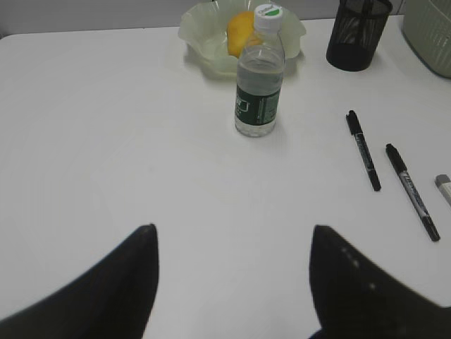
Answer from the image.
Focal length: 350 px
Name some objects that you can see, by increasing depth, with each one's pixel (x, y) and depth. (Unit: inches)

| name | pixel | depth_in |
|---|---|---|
| clear plastic water bottle | [261, 66] | 16.0 |
| white marker | [442, 182] | 17.2 |
| black marker pen | [399, 166] | 17.9 |
| black marker pen | [354, 126] | 19.7 |
| black mesh pen holder | [359, 25] | 21.6 |
| orange fruit | [239, 27] | 23.1 |
| green plastic basket | [427, 23] | 23.6 |
| pale green bowl | [204, 26] | 25.0 |

